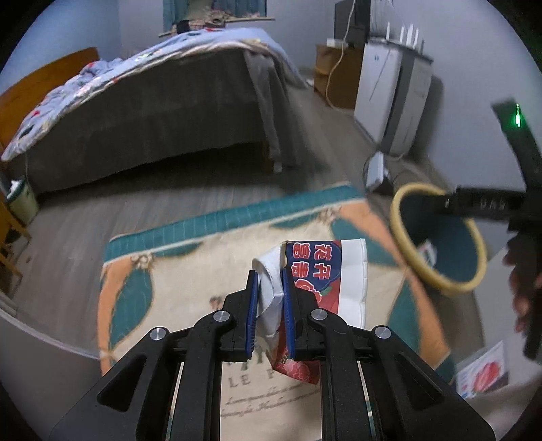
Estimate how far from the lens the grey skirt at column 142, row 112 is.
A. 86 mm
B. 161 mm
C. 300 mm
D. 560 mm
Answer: D. 560 mm
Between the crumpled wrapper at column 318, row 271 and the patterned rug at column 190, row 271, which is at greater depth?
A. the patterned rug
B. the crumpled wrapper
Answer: A. the patterned rug
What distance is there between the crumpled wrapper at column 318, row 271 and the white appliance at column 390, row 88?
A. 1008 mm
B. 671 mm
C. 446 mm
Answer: A. 1008 mm
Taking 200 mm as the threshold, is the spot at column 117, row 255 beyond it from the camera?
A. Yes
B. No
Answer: A. Yes
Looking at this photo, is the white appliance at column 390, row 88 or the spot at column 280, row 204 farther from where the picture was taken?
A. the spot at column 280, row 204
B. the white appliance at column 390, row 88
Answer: B. the white appliance at column 390, row 88
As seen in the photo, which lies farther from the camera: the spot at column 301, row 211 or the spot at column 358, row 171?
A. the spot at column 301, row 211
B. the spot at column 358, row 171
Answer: B. the spot at column 358, row 171
